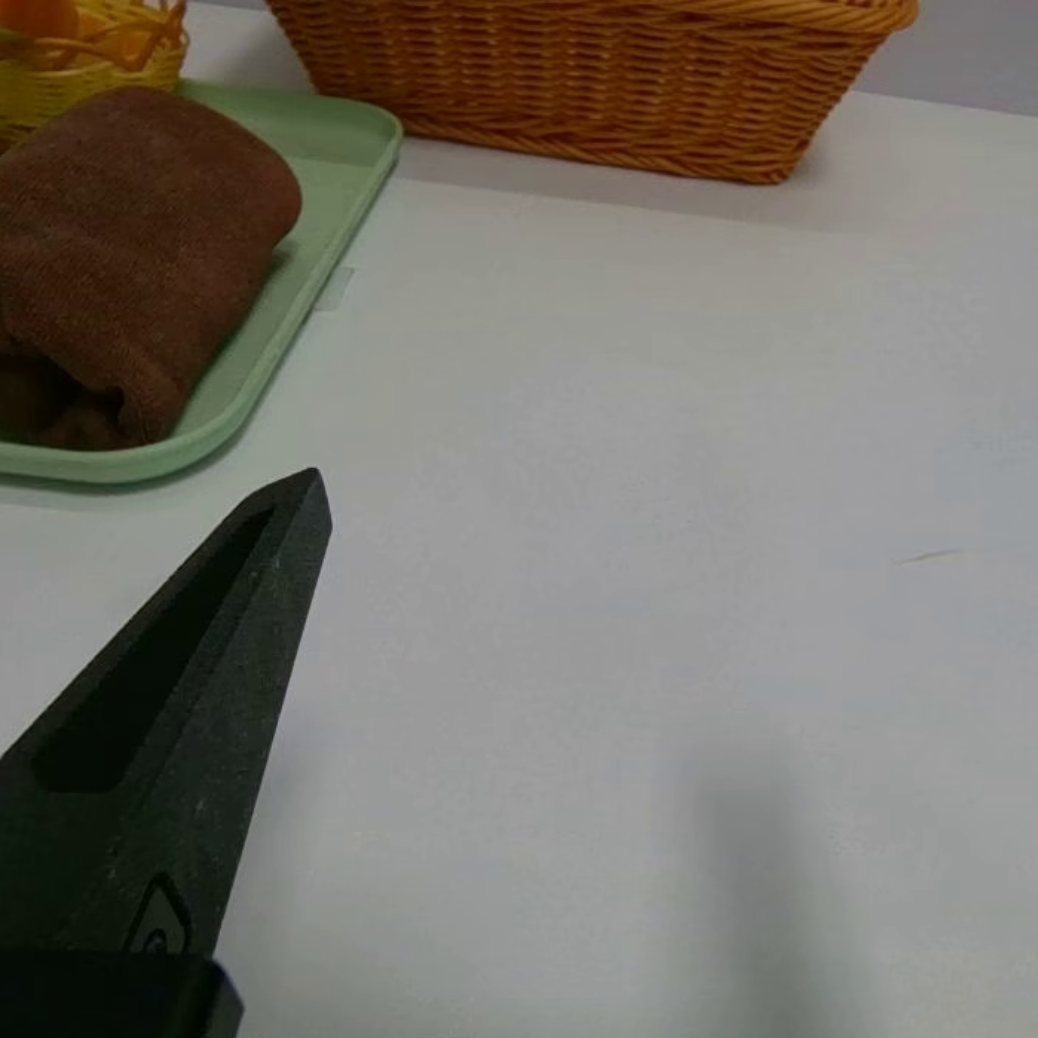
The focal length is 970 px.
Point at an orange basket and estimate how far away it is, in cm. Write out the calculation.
Pixel: (686, 86)
Edges: (320, 91), (845, 91)
Apparent size = 845 - 320 = 525 px
Actual size: about 23.2 cm
Distance = focal length * actual size / apparent size = 970 * 23.2 / 525 = 42.9 cm
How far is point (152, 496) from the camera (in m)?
0.253
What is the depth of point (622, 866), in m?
0.194
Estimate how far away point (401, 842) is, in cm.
19.3
